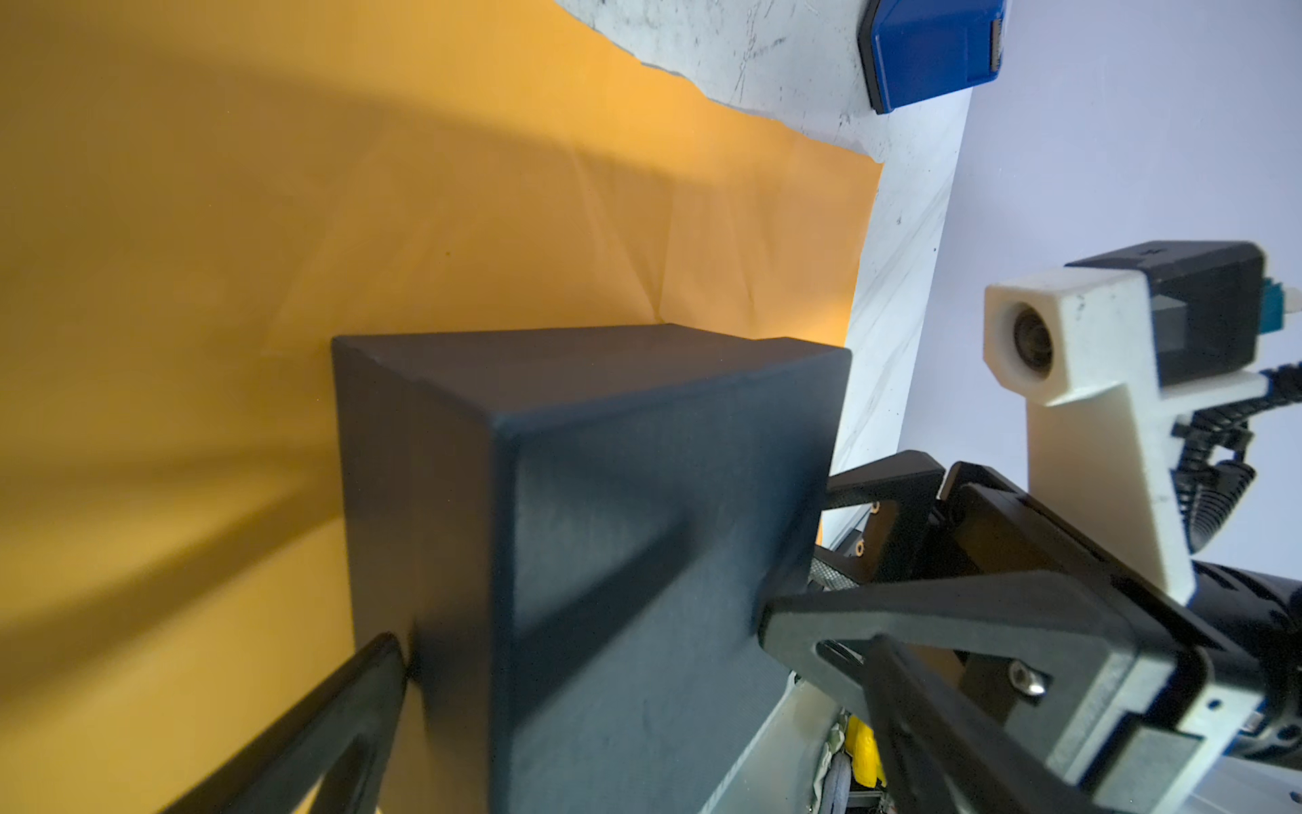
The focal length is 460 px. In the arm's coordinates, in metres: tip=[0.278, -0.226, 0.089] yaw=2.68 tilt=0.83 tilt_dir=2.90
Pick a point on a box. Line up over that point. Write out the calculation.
Box: pixel (635, 528)
Where the gripper would land: (627, 660)
Gap right in the image ≈ 0.002 m
Gap up in the image ≈ 0.028 m
Image right, in the arm's axes = (cos(yaw), sin(yaw)) = (cos(2.68), sin(2.68)) = (-0.895, 0.445)
Image up, in the arm's axes = (-sin(yaw), cos(yaw)) = (-0.445, -0.895)
Move = gap right × image right + gap up × image up = 0.002 × (-0.895, 0.445) + 0.028 × (-0.445, -0.895) = (-0.014, -0.024) m
Goal = tip + move = (0.278, -0.226) + (-0.014, -0.024) = (0.264, -0.250) m
Length of the move = √((-0.014)² + (-0.024)²) = 0.028 m
Lined up to begin with (within 0.02 m)? 0.028 ≥ 0.02, so no
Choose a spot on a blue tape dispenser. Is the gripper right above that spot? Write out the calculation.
Blue tape dispenser: pixel (930, 49)
Where the gripper would land: (627, 660)
Gap right in the image ≈ 0.279 m
Gap up in the image ≈ 0.176 m
Image right, in the arm's axes = (cos(yaw), sin(yaw)) = (cos(2.68), sin(2.68)) = (-0.895, 0.445)
Image up, in the arm's axes = (-sin(yaw), cos(yaw)) = (-0.445, -0.895)
Move = gap right × image right + gap up × image up = 0.279 × (-0.895, 0.445) + 0.176 × (-0.445, -0.895) = (-0.328, -0.033) m
Goal = tip + move = (0.278, -0.226) + (-0.328, -0.033) = (-0.050, -0.259) m
Length of the move = √((-0.328)² + (-0.033)²) = 0.330 m
Lined up (within 0.02 m)? 0.330 ≥ 0.02, so no
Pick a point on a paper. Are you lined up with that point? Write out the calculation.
Paper: pixel (422, 211)
Where the gripper would land: (627, 660)
Gap right in the image ≈ -0.002 m
Gap up in the image ≈ 0.084 m
Image right, in the arm's axes = (cos(yaw), sin(yaw)) = (cos(2.68), sin(2.68)) = (-0.895, 0.445)
Image up, in the arm's axes = (-sin(yaw), cos(yaw)) = (-0.445, -0.895)
Move = gap right × image right + gap up × image up = -0.002 × (-0.895, 0.445) + 0.084 × (-0.445, -0.895) = (-0.036, -0.076) m
Goal = tip + move = (0.278, -0.226) + (-0.036, -0.076) = (0.242, -0.302) m
Length of the move = √((-0.036)² + (-0.076)²) = 0.084 m
Lined up (within 0.02 m)? 0.084 ≥ 0.02, so no
